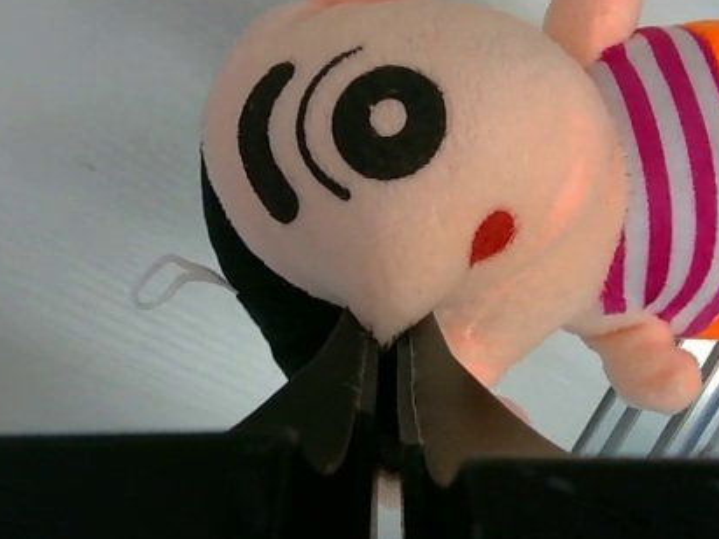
**Question:** Camera-wise, pixel (84, 114) or pixel (688, 84), which is closer? Tell me briefly.
**Answer:** It's pixel (688, 84).

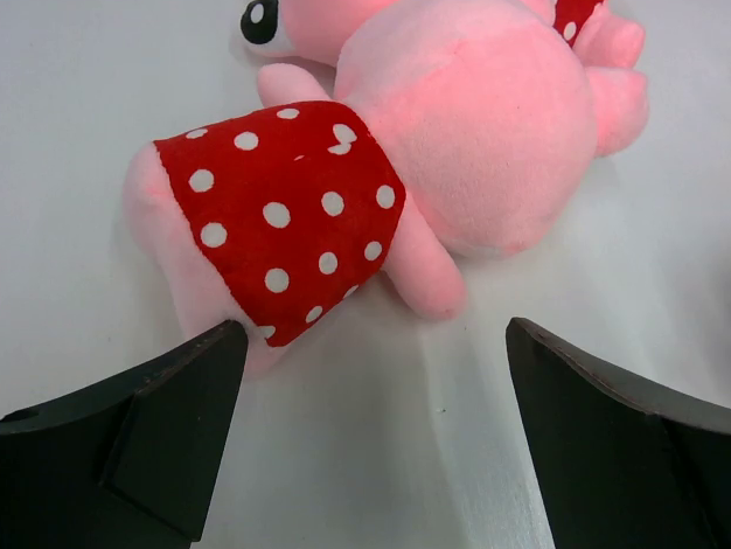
**Question:** Camera-wise, pixel (133, 275) or pixel (326, 254), which is closer? Tell me briefly.
**Answer:** It's pixel (326, 254).

